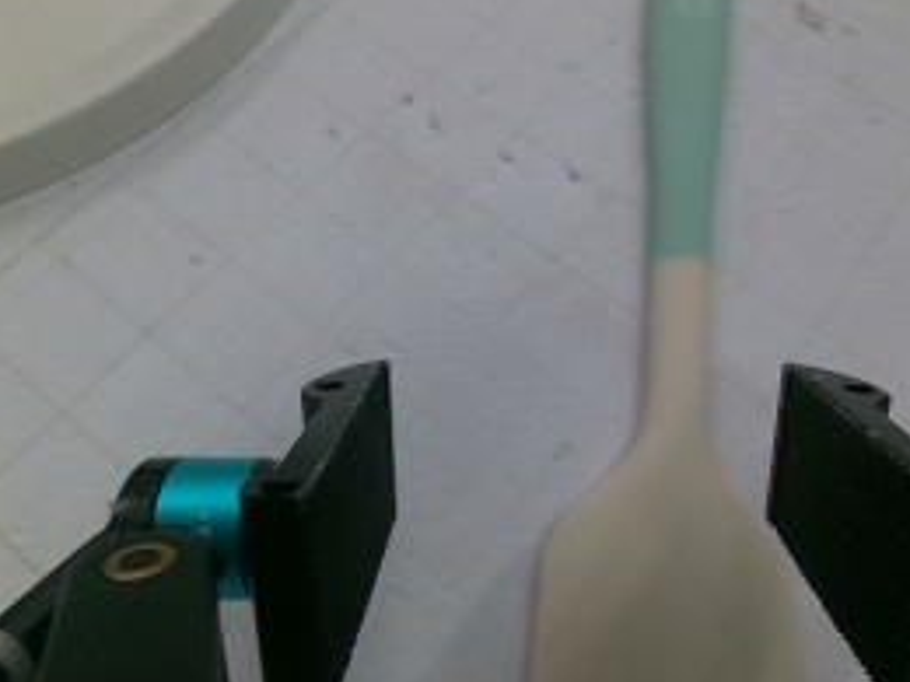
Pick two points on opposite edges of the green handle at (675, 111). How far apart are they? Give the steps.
Physical size ~ 1.6 cm
Opposite edges: (647, 110), (724, 113)
Size in pixels = sqrt((724 - 647)**2 + (113 - 110)**2) = 77 px
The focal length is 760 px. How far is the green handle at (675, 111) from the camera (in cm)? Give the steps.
Distance from the camera = focal length * physical size / size in pixels = 760 * 1.6 / 77 = 15.8 cm
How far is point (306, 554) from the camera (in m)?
0.069
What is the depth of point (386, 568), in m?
0.123
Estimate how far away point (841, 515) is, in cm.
8.3
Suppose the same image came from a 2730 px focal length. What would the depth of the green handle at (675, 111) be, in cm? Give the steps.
Distance from the camera = focal length * physical size / size in pixels = 2730 * 1.6 / 77 = 56.7 cm
